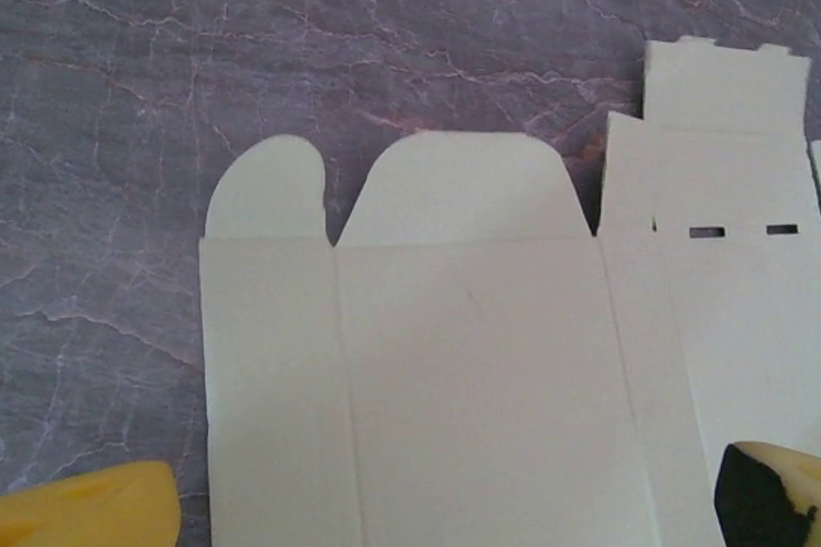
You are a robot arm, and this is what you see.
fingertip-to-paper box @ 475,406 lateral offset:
right: 1.0 cm
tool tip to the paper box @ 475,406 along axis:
8.9 cm
